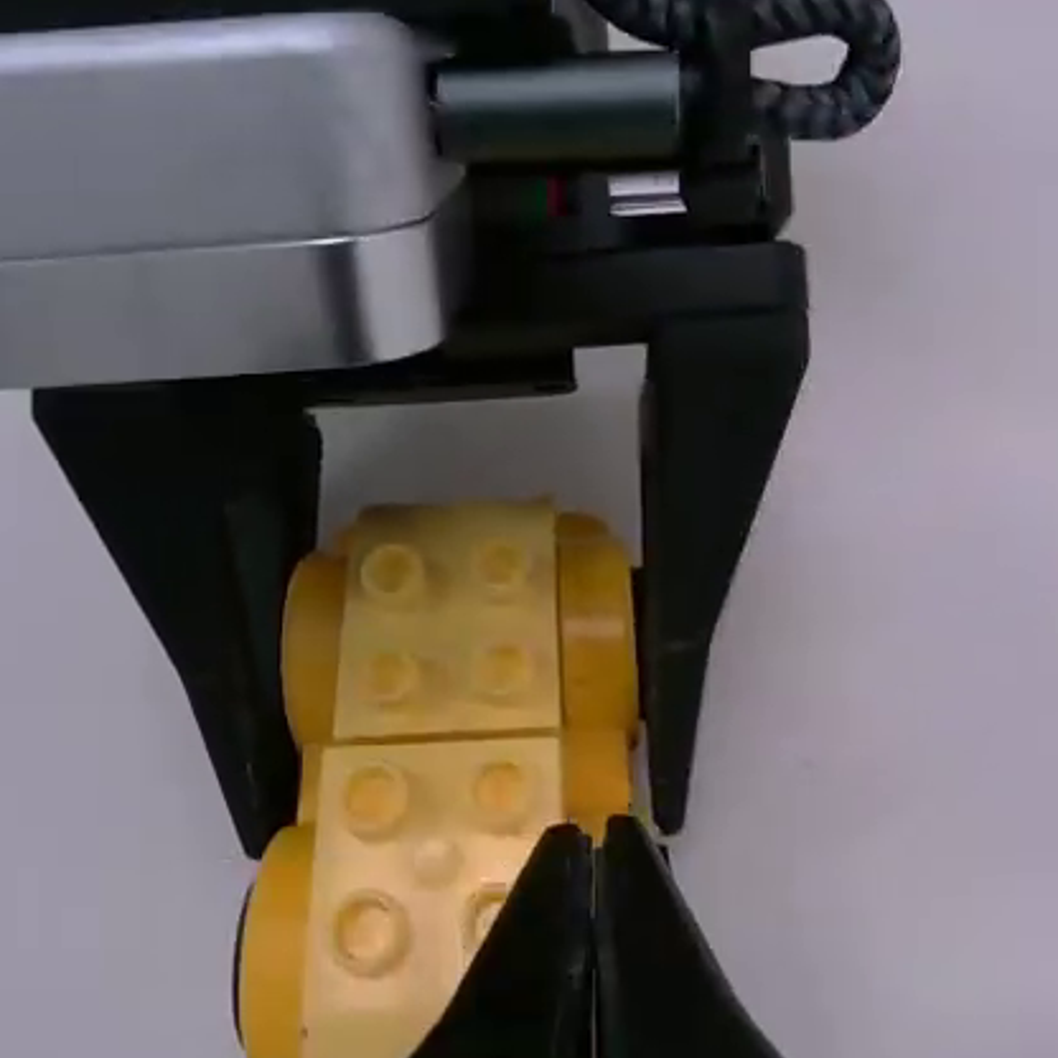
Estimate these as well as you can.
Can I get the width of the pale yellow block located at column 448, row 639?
About 0.031 meters across.
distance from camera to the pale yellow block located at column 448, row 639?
The pale yellow block located at column 448, row 639 sits about 0.146 meters away.
